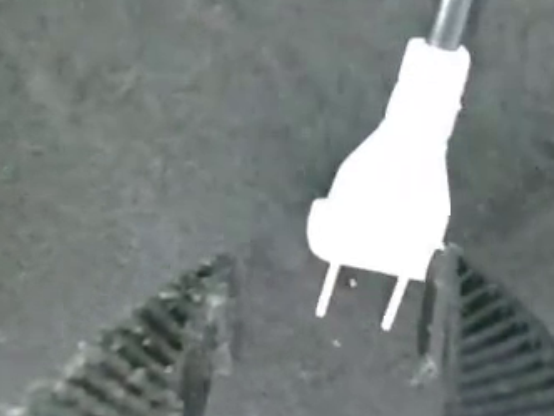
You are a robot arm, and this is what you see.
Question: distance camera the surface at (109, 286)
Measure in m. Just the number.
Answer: 0.148

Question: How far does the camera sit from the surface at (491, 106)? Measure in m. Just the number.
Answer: 0.118

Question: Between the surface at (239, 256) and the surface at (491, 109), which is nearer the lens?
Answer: surface at (491, 109)

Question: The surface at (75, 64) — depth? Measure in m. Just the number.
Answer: 0.122

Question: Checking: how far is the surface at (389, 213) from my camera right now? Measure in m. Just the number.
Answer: 0.124

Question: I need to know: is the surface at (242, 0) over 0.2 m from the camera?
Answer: no

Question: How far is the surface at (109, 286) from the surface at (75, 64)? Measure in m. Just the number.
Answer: 0.046

